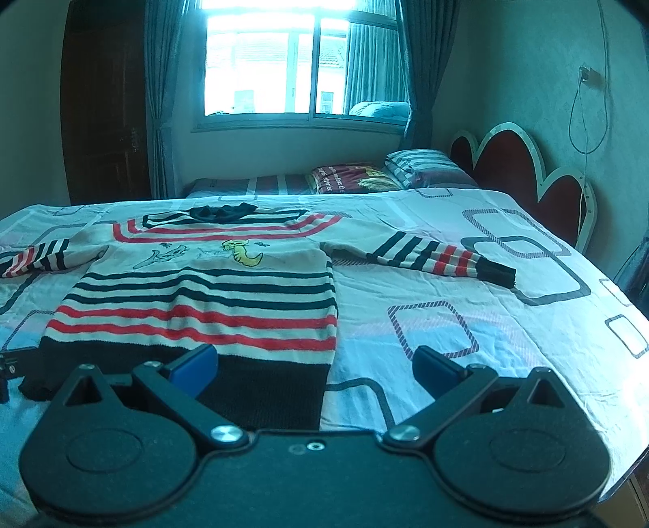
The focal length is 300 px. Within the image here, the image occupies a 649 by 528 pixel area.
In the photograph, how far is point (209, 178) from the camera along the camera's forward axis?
206.1 centimetres

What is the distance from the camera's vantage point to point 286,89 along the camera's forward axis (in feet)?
6.579

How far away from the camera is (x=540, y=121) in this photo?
1195 mm

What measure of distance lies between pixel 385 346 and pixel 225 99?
2293 mm

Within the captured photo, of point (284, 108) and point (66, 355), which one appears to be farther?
point (284, 108)

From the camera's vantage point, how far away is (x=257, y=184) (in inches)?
77.31

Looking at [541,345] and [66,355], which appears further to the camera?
[541,345]

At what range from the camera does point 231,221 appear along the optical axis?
0.640 meters

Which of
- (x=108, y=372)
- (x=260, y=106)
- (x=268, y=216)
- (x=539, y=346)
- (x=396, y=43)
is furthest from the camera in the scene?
(x=396, y=43)

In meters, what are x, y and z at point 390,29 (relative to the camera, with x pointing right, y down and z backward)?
(0.567, -1.916, -1.697)

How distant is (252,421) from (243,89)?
7.773 ft

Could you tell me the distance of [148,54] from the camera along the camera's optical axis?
1.380 meters

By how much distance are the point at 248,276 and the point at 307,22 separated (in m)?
2.279

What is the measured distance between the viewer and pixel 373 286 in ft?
1.498

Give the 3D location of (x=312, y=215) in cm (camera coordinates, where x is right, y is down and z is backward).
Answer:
(-1.0, -13.6, -65.4)

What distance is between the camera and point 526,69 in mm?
1171

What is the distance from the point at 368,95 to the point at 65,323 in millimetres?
3719

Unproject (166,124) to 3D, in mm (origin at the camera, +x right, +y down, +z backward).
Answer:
(-1039, -1048, -1705)

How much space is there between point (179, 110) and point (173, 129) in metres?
0.149

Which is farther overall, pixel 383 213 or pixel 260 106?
pixel 260 106

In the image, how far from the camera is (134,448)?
4.5cm

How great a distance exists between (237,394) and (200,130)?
2133 millimetres

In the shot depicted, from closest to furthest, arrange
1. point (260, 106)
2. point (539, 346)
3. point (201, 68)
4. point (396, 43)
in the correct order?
1. point (539, 346)
2. point (201, 68)
3. point (260, 106)
4. point (396, 43)
